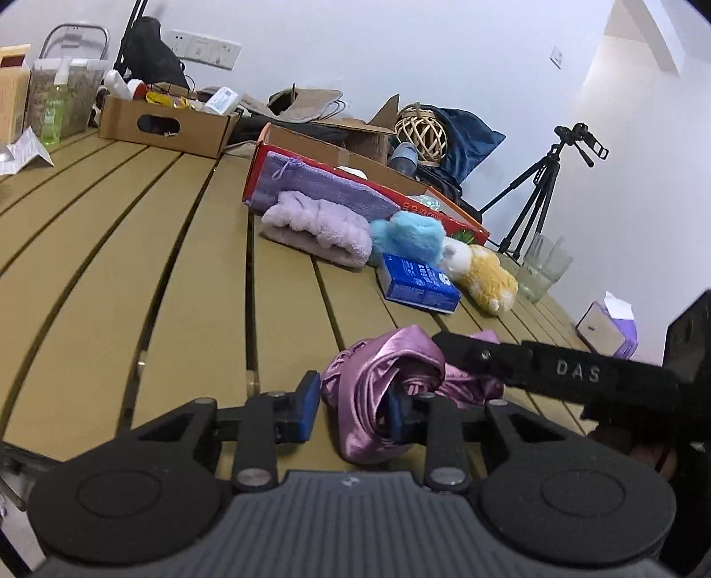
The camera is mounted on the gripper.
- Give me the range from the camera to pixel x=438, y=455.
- ~6.8cm
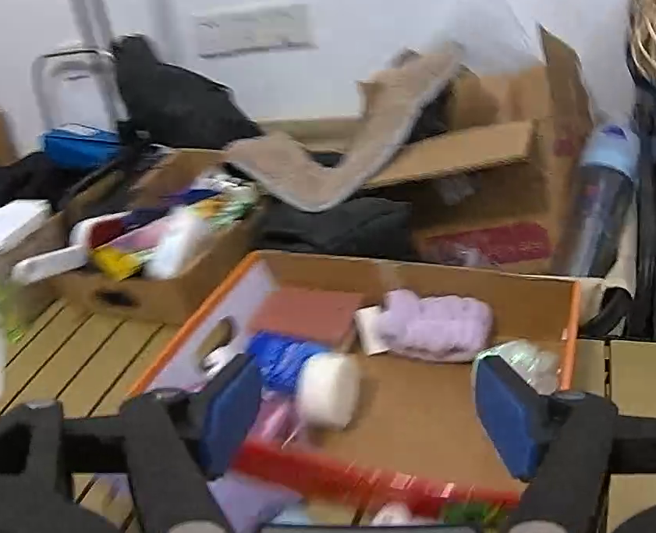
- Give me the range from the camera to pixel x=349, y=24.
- ~99.5cm
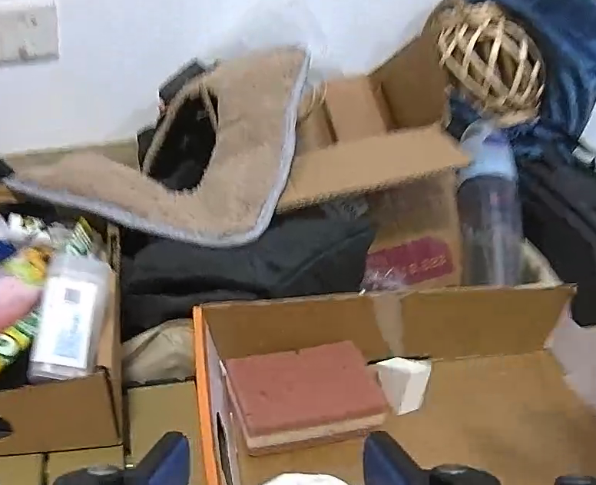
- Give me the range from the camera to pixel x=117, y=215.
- ~49.4cm
